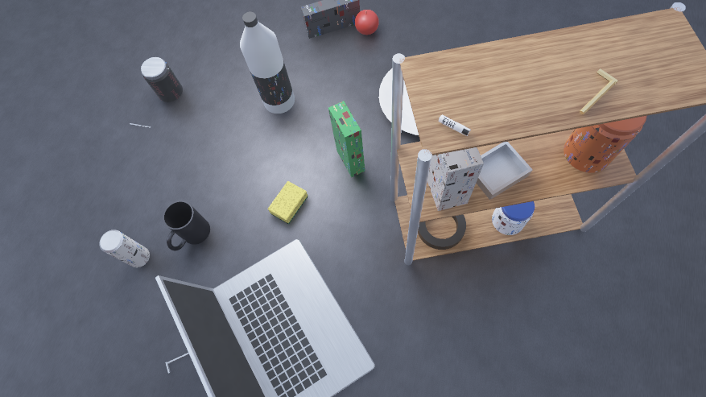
**Estimate the camera's range to the box seen at x=330, y=14.**
52.3 inches

**When you look at this photo, can you tell me which of the two, the hex key seen at x=601, y=92 or the point at x=209, y=264, is positioned farther away from the camera that took it?**
The point at x=209, y=264

**Tell me how far it is between the jar seen at x=161, y=79 and the box seen at x=330, y=14.**
19.7 inches

**From where this photo was taken, how far away is the jar seen at x=161, y=79?**
48.8 inches

